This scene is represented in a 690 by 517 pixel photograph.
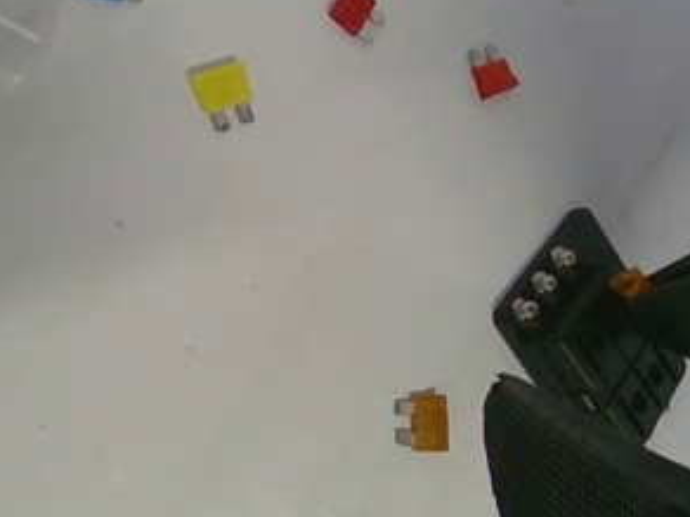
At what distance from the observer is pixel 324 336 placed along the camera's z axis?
296mm

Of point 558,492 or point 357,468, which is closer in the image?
point 558,492

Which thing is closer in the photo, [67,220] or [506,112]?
[67,220]

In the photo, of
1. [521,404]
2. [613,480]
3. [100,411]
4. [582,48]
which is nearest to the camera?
[613,480]

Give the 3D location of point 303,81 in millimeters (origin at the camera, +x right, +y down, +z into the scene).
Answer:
(-14, -58, 307)

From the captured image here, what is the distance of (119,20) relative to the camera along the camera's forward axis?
269mm

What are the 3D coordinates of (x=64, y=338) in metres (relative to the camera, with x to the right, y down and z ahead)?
(-0.076, 0.022, 0.242)

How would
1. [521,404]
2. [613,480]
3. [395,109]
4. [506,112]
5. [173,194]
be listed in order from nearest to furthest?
[613,480], [521,404], [173,194], [395,109], [506,112]

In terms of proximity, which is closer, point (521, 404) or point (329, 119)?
point (521, 404)

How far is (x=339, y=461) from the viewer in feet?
0.95

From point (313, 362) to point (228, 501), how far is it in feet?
0.17

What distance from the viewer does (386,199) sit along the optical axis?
0.32 m

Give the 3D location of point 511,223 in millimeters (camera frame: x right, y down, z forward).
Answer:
(61, -13, 357)

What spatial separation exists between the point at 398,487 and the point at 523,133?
0.15 m

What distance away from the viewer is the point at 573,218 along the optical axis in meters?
0.38

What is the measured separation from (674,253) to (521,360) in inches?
4.32

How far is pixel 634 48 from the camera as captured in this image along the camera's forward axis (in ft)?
1.39

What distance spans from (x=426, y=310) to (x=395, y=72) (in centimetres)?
8.5

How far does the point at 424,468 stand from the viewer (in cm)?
31.1

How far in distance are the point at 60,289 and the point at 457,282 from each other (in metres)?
0.15

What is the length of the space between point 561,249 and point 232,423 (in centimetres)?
15.7

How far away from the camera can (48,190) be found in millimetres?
246

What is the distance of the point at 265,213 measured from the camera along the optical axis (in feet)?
0.95
